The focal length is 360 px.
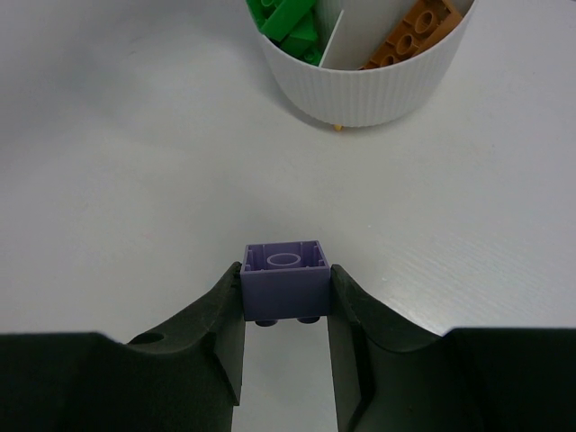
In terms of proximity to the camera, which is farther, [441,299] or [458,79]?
[458,79]

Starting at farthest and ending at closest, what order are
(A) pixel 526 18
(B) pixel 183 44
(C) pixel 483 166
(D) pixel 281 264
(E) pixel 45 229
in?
(B) pixel 183 44 > (E) pixel 45 229 > (A) pixel 526 18 > (C) pixel 483 166 > (D) pixel 281 264

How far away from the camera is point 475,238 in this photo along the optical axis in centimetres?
26.2

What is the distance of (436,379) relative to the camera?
0.045 meters

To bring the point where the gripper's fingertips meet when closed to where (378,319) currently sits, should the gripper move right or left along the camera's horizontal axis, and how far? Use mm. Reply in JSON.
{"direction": "right", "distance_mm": 23}

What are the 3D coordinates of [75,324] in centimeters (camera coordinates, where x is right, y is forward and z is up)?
(-18.6, 29.9, -9.1)

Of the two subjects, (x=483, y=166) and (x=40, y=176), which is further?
(x=40, y=176)

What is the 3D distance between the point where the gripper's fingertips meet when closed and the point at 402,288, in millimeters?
144

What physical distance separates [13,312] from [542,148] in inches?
18.19

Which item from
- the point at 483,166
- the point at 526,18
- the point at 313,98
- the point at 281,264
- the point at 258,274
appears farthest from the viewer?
the point at 526,18

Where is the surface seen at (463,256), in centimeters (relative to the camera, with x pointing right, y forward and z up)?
(12.6, 26.1, -2.9)

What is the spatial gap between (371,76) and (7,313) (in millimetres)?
359

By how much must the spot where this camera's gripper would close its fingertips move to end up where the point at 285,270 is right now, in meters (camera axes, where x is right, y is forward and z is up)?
(0.000, -0.024, 0.005)

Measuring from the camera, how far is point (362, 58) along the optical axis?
24.8cm

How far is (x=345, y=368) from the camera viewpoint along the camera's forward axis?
0.096 meters

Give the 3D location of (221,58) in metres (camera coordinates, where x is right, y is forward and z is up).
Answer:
(-0.067, 0.334, 0.151)

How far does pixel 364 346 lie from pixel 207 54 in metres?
0.336

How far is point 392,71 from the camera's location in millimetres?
203

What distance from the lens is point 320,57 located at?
24.7 centimetres

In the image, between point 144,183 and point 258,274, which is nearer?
point 258,274

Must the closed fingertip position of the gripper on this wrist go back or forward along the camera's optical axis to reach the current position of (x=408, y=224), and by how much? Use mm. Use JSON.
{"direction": "forward", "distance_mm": 124}

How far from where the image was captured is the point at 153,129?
0.329m

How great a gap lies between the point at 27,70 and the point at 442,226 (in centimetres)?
44.0

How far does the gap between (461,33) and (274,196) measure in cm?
17.2

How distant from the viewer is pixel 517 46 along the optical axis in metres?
0.290

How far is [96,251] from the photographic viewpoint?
31.1 centimetres
